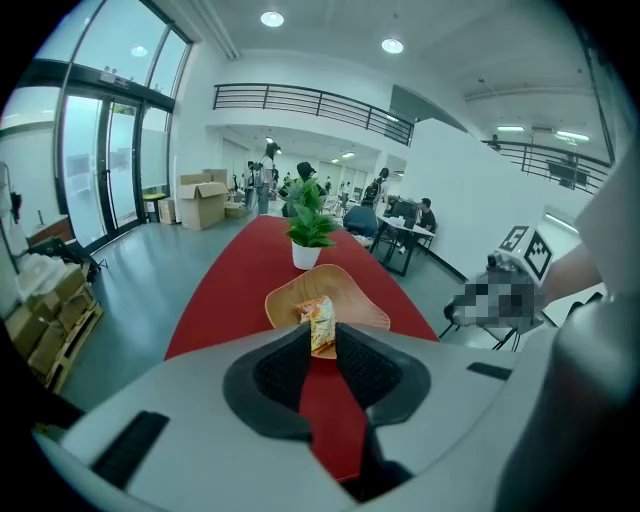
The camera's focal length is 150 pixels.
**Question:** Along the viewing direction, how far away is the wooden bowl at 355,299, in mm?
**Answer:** About 374 millimeters from the camera.

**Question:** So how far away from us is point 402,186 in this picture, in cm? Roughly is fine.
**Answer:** The depth is 440 centimeters.

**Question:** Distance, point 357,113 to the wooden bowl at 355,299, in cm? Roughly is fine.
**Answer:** I'd say 533 centimeters.

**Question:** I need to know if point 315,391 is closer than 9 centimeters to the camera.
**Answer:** No

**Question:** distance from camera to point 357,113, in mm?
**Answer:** Point 357,113 sits about 3464 millimeters away.

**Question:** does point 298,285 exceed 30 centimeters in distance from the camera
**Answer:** Yes

